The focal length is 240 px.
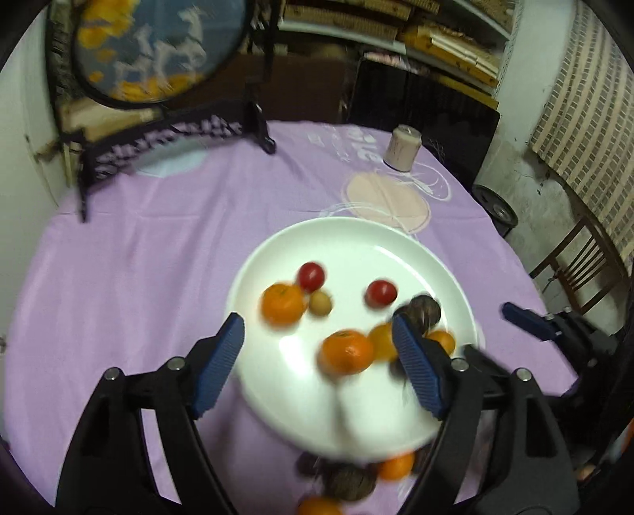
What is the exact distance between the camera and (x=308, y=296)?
0.237 meters

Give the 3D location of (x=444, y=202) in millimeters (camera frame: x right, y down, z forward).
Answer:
(252, -96, 426)

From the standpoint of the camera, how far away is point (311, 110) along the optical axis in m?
1.006

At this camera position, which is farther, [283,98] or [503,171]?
[503,171]

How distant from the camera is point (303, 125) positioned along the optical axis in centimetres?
55.4

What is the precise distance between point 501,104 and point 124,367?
6.431 ft

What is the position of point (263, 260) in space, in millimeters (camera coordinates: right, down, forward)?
(-53, 8, 237)

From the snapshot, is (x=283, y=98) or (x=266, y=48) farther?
(x=283, y=98)

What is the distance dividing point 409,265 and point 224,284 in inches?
8.54

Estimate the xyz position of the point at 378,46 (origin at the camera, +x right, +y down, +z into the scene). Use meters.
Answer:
(0.303, -1.008, 0.850)

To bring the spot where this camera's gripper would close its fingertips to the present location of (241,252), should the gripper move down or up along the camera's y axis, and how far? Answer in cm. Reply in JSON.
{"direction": "up", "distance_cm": 3.4}

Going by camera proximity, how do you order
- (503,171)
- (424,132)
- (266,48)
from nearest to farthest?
(266,48) → (424,132) → (503,171)

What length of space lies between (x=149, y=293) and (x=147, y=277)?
22 mm

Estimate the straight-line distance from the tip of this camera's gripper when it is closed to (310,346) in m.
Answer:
0.098

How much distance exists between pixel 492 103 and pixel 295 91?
1205 millimetres

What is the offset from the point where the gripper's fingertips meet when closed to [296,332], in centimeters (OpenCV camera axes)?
(-1.9, 4.2, 8.9)

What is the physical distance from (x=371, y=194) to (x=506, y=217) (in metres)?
1.231

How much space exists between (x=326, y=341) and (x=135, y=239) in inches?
10.47

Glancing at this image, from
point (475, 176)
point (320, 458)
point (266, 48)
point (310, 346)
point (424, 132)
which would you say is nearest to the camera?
point (320, 458)

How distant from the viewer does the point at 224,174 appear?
0.372 metres

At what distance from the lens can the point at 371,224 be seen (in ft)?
0.972

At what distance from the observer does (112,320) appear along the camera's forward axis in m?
0.182

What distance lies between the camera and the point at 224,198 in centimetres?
32.7

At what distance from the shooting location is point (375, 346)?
0.201 metres

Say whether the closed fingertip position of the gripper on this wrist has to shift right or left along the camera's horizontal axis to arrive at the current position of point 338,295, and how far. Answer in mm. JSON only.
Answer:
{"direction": "right", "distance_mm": 23}

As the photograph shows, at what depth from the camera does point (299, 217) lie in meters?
0.332

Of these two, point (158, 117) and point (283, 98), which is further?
point (283, 98)
